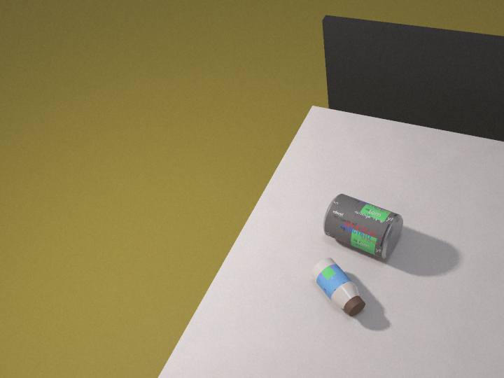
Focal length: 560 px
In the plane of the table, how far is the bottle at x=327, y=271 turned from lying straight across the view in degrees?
around 59 degrees
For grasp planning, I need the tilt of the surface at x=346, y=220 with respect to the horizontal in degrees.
around 36 degrees
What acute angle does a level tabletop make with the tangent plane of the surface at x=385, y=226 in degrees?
around 16 degrees
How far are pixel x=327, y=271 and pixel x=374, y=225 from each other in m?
around 0.101 m
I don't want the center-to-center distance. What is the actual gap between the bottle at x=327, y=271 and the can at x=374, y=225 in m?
around 0.038 m
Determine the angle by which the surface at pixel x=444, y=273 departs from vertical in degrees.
around 90 degrees
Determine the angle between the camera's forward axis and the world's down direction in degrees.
around 41 degrees
